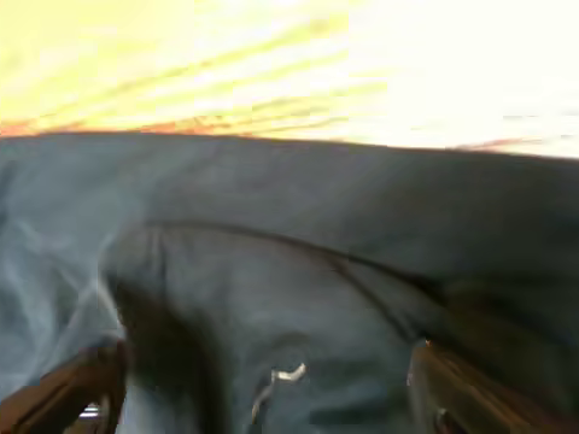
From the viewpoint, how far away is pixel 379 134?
128 mm

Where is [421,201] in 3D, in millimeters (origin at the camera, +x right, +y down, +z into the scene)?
(40, -5, 122)

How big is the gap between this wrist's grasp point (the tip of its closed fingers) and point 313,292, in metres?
0.042

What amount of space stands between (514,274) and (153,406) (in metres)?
0.141

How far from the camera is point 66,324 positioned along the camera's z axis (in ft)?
0.595

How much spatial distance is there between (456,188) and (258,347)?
88 millimetres

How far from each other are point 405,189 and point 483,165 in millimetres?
22

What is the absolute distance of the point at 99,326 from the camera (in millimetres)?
172

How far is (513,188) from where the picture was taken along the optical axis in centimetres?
11.2

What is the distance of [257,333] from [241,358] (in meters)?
0.013

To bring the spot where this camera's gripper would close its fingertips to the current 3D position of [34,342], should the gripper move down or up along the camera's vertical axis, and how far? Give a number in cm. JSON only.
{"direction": "down", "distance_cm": 2.9}

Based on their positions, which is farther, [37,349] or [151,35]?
[37,349]

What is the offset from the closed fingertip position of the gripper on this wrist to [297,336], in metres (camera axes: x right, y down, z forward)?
(0.008, 0.008, 0.044)

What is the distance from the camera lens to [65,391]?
0.215 feet

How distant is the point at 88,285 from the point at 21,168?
73 millimetres

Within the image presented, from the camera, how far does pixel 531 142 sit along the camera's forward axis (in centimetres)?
11.1

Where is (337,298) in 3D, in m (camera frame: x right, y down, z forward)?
(0.016, 0.027, 0.131)

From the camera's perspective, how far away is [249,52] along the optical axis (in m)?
0.146

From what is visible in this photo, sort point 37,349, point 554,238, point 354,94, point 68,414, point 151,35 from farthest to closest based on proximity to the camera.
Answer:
point 37,349, point 151,35, point 354,94, point 554,238, point 68,414

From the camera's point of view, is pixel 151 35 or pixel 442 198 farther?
pixel 151 35

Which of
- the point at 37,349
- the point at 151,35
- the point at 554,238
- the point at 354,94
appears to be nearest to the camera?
the point at 554,238

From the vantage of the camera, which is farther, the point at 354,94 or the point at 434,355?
the point at 354,94

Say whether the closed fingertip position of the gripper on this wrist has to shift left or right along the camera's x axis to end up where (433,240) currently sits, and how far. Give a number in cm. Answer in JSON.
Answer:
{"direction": "right", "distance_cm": 4.9}

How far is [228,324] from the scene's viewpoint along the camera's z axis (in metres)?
0.149

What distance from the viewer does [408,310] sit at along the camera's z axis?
0.124 meters

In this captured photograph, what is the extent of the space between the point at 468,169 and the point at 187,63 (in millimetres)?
113

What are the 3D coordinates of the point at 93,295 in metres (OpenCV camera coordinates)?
(-0.091, 0.037, 0.176)
